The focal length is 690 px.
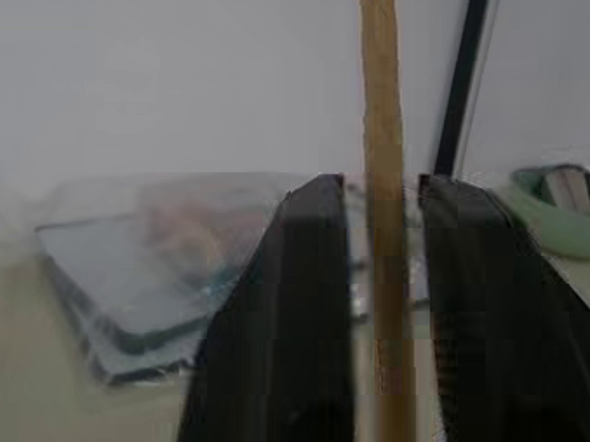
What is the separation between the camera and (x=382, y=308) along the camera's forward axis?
0.100 meters

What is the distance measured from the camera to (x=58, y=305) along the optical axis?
1.578 ft

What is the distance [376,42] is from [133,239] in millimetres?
464

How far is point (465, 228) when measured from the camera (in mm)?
78

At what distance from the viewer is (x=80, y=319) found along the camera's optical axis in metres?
0.463

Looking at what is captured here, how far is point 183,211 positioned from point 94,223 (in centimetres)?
7.5

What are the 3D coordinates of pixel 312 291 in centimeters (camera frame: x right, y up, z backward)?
(0.2, -0.7, -7.0)

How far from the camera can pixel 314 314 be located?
68 mm

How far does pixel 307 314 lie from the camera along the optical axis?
0.068 m

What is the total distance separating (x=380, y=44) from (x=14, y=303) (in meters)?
0.437

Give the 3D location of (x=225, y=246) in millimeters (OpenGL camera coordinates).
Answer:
(-50, -17, -506)

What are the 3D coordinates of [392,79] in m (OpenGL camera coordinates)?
(0.014, 0.021, -0.098)

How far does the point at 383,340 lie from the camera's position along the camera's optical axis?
10.1 cm

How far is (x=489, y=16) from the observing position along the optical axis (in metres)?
0.965

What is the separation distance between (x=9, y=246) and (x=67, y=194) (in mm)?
121

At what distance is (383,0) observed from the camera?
0.099 metres
